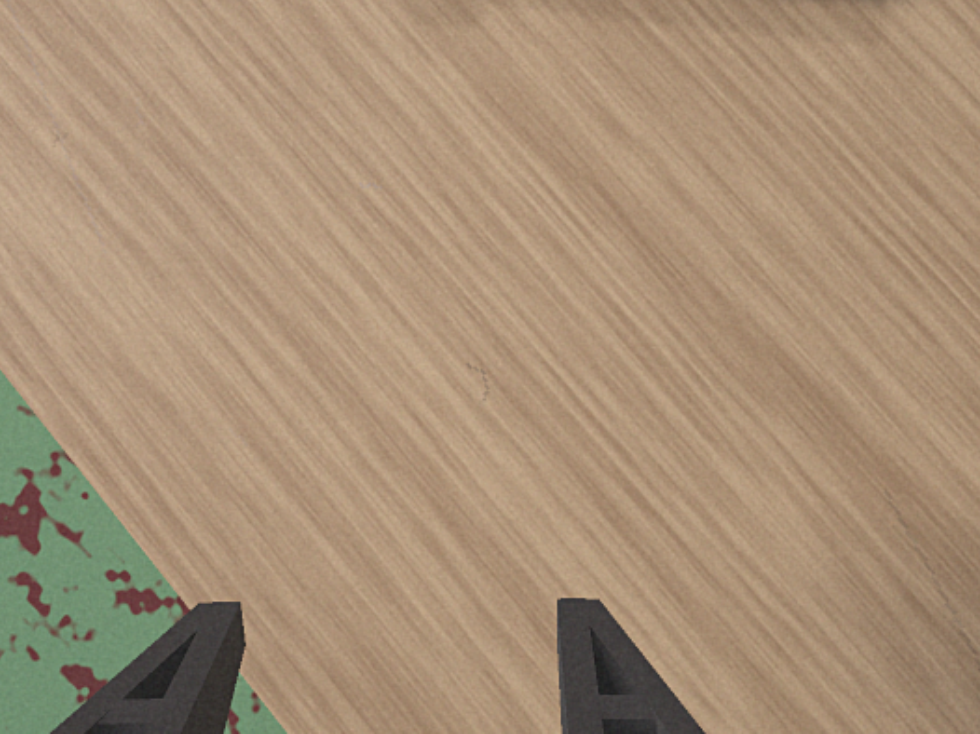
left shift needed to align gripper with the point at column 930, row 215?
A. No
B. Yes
A

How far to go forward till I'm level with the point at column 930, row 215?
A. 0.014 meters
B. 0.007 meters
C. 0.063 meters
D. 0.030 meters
C

